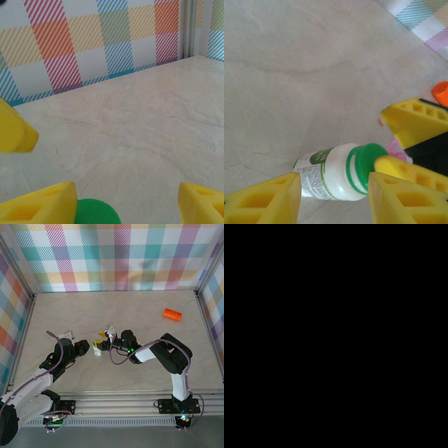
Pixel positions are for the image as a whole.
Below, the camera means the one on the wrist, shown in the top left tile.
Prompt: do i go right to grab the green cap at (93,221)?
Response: no

